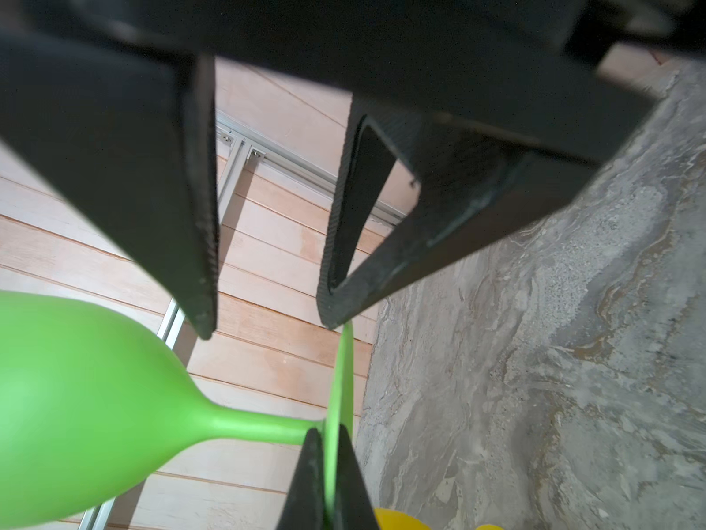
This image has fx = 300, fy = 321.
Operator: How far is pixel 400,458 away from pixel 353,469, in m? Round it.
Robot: 0.44 m
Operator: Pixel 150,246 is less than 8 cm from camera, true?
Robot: yes
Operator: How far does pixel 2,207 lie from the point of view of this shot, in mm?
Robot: 395 mm
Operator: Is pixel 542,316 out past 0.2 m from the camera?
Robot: yes
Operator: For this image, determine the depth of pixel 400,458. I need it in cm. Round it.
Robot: 45 cm
